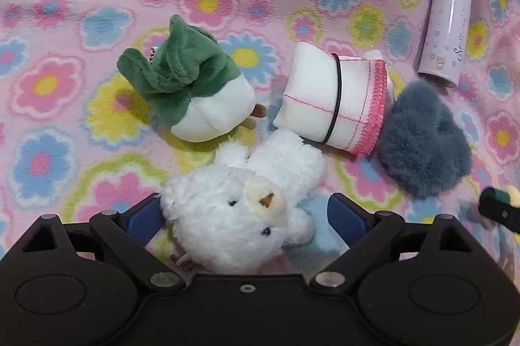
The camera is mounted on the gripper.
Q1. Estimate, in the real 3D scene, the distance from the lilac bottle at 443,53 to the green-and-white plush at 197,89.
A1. 0.324 m.

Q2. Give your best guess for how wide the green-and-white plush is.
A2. 0.064 m.

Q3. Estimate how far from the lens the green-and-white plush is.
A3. 0.152 m.

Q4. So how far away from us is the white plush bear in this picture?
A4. 0.115 m.

